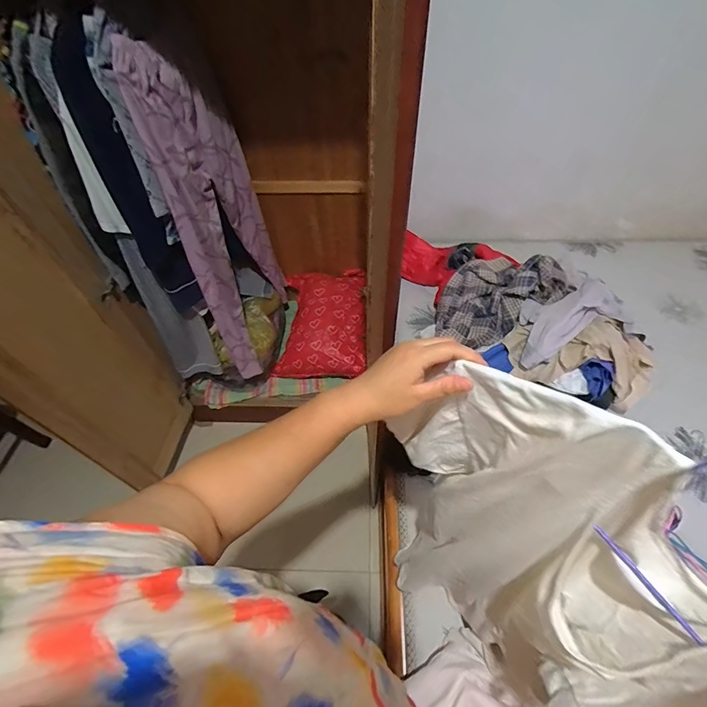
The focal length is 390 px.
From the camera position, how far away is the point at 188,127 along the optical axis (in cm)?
90.5

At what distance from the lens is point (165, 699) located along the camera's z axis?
20.2 centimetres

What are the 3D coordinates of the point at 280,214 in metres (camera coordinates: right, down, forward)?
(-0.264, -0.501, 1.395)

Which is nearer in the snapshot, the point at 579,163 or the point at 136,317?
the point at 136,317

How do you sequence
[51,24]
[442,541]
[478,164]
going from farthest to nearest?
[478,164] > [51,24] > [442,541]

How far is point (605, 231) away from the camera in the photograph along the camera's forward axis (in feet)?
4.789

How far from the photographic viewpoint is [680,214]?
4.635 feet

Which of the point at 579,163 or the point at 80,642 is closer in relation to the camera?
the point at 80,642

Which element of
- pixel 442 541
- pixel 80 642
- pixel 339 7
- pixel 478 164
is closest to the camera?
pixel 80 642

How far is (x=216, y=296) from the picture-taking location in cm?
116.0

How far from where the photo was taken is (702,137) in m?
1.227

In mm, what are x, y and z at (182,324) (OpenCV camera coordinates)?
(-558, -95, 1263)

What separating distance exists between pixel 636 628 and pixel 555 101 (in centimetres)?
135.0

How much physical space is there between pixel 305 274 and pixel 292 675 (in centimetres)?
144.0

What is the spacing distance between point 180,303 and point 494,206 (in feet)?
3.684

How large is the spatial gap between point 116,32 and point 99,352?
2.554ft

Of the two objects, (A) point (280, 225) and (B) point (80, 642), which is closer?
(B) point (80, 642)

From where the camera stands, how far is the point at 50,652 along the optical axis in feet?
0.618

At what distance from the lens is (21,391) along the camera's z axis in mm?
904

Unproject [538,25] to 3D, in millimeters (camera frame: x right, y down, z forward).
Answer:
(491, -872, 1027)

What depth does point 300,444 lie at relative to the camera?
15.79 inches

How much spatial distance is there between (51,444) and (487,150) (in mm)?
2028

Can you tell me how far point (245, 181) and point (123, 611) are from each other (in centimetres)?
120.5
